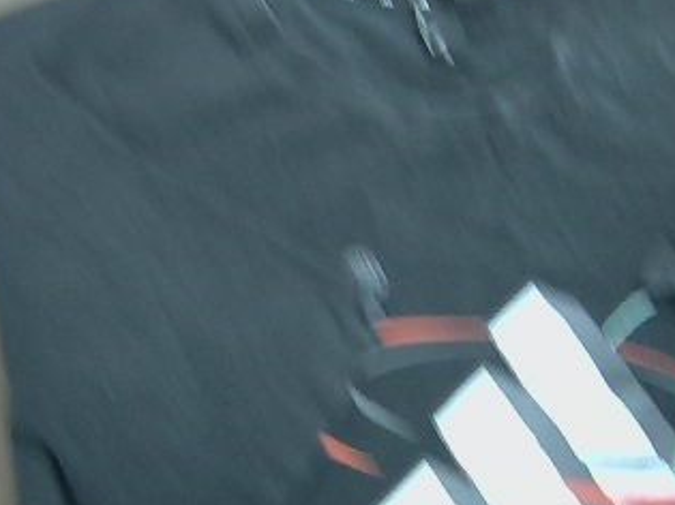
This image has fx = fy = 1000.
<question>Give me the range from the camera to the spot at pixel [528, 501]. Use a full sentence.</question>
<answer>As far as I can tell, the spot at pixel [528, 501] is 0.422 m from the camera.</answer>
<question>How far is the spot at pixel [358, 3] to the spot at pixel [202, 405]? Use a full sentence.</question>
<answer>The 3D distance between the spot at pixel [358, 3] and the spot at pixel [202, 405] comes to 0.235 m.</answer>
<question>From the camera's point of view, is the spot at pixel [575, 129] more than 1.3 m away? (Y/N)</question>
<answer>N</answer>
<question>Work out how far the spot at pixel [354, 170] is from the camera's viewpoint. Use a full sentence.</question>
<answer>Relative to the camera, the spot at pixel [354, 170] sits at a depth of 0.465 m.</answer>
